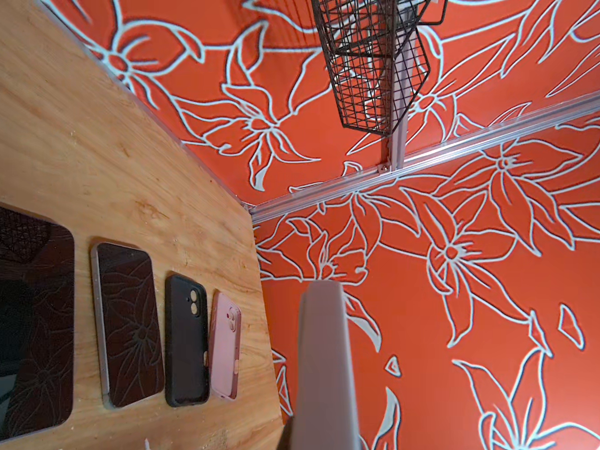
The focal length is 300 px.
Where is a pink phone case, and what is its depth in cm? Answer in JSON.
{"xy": [226, 312], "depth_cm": 50.9}
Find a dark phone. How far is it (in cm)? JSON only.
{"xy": [8, 353], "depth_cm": 20.0}
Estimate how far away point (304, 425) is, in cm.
6.2
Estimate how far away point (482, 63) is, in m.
0.546
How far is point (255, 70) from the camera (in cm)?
46.6
